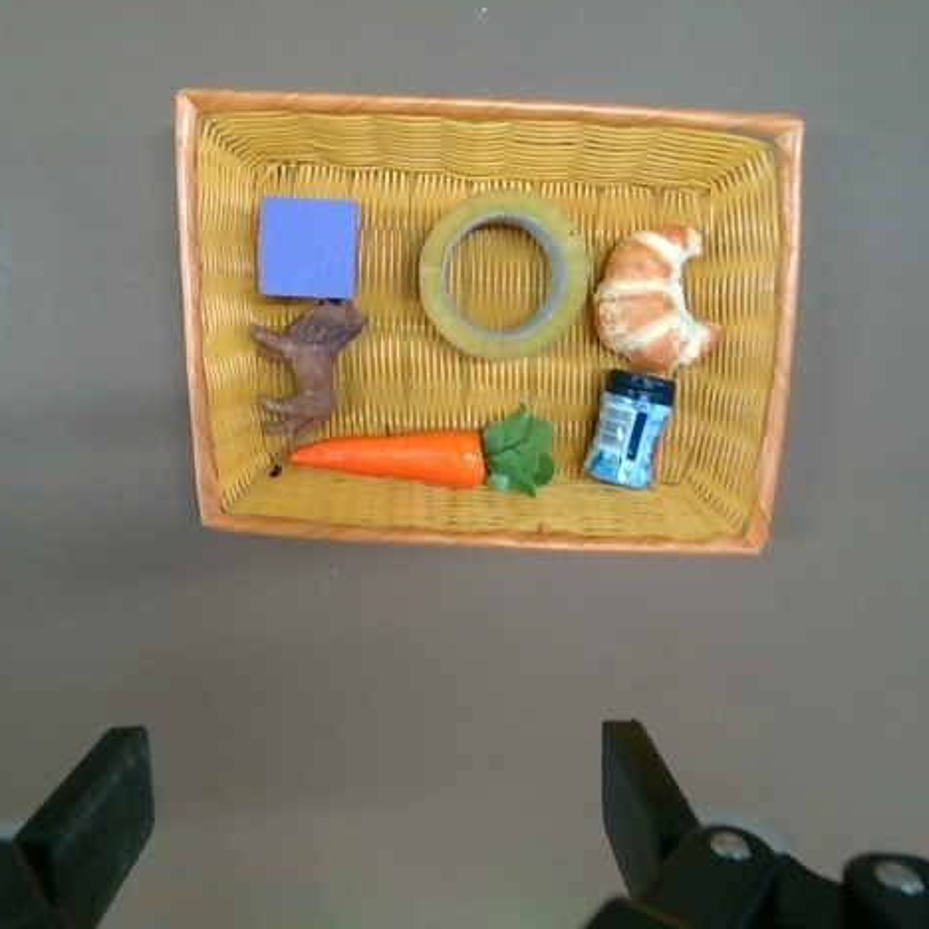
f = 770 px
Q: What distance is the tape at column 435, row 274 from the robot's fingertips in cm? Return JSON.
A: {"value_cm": 38.7}
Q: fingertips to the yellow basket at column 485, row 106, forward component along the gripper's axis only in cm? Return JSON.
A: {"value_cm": 33.2}
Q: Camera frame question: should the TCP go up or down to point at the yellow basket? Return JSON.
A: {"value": "up"}
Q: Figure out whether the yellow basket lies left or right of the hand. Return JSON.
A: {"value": "right"}
